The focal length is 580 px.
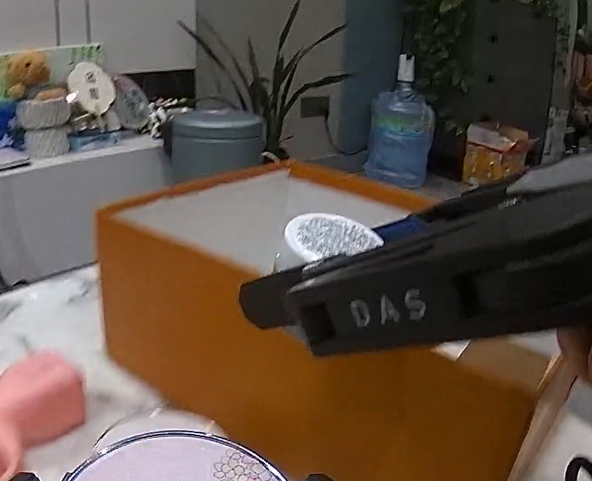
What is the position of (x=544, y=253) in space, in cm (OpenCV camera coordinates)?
(5.6, 0.1, 12.1)

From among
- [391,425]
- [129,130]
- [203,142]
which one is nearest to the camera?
[391,425]

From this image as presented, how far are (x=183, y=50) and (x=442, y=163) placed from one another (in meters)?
1.42

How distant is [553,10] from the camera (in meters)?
2.86

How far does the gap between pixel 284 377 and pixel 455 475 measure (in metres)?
0.09

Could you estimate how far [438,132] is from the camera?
8.614 feet

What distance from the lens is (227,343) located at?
28.6 cm

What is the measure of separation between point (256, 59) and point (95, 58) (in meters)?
0.61

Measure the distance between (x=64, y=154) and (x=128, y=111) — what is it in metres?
0.28

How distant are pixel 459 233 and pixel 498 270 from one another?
0.048 ft

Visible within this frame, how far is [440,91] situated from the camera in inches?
100.04

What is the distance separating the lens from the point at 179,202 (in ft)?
1.40

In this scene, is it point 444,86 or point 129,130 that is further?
point 444,86

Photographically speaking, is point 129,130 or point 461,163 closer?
point 129,130

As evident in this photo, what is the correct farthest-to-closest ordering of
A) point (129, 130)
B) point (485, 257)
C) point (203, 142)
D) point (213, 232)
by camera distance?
point (129, 130) > point (203, 142) > point (213, 232) > point (485, 257)

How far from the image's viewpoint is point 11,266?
1.33 meters

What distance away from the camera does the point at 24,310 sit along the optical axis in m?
0.46

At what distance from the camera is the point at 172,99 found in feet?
5.68

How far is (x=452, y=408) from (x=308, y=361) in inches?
2.77

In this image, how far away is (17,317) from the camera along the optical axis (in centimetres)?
44.9

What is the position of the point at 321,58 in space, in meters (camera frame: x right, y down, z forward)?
(0.122, -0.733, 2.249)

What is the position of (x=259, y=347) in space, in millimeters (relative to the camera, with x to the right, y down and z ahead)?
(-17, 51, 272)

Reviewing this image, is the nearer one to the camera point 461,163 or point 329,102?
point 329,102
